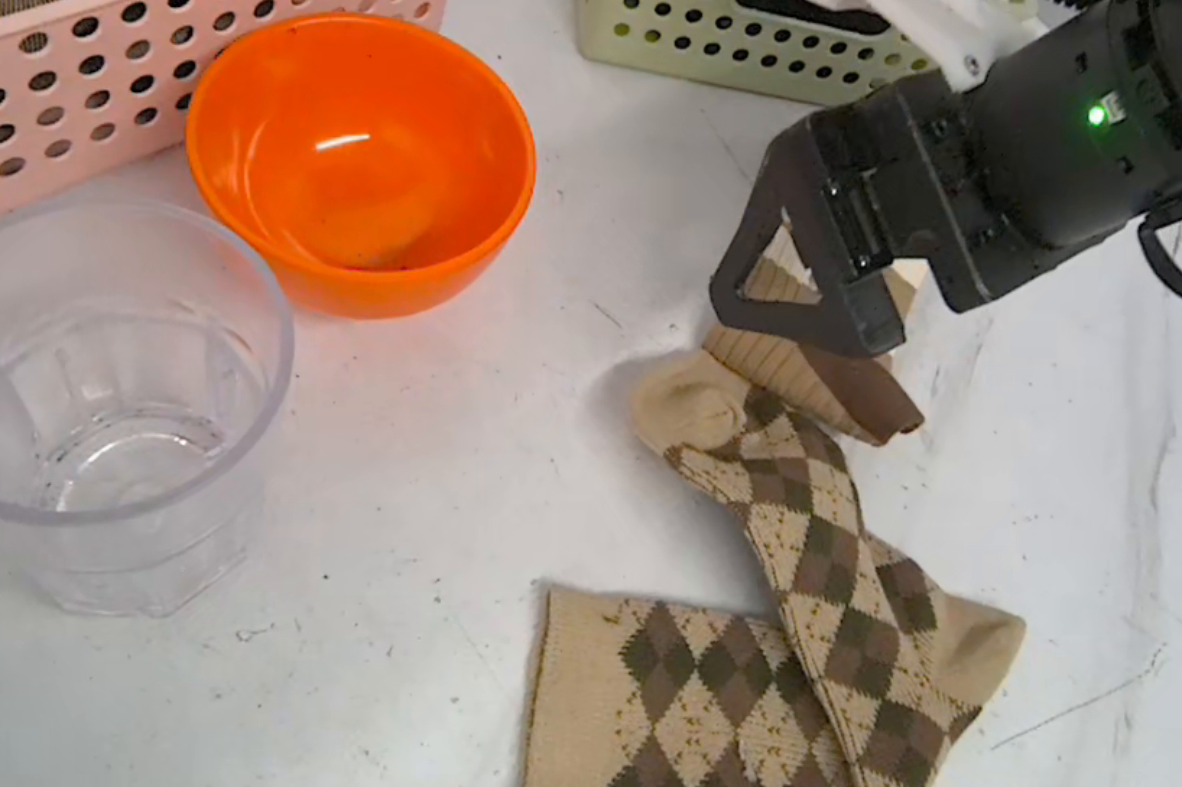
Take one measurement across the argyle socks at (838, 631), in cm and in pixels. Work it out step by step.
Physical size ≈ 16.3 cm
Opposite edges: (548, 586), (1016, 659)
Size in the image = √((1016 - 548)² + (659 - 586)²) = 474 px
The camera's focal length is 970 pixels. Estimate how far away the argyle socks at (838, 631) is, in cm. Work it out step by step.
Distance = focal length · physical size / size in the image = 970 · 16.3 / 474 = 33.4 cm
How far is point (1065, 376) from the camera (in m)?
0.445
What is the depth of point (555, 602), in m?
0.311
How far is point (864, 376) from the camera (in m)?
0.367
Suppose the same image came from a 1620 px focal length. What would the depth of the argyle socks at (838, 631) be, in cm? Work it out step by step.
Distance = focal length · physical size / size in the image = 1620 · 16.3 / 474 = 55.7 cm
